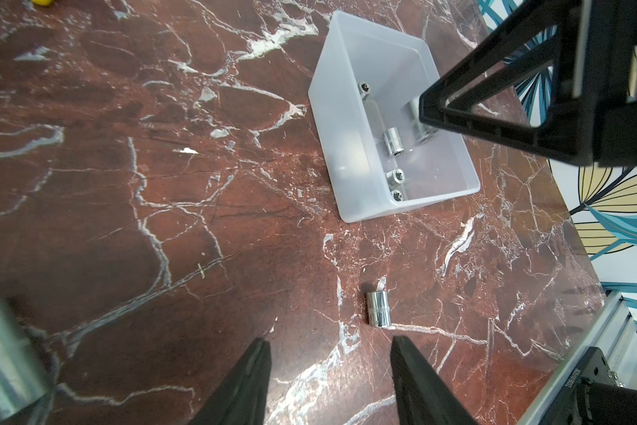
Q1. In a NumPy image array indexed as img[row, col] with row 0 at the top, is the row index of the small socket at (396, 175) smaller than that of the long silver cylindrical socket at (377, 298)?
A1. yes

Q2. If you index the photo as a matrix with rows counted from the top, does the long silver cylindrical socket at (377, 298) sit in a later row than the small socket at (396, 175)?
A2. yes

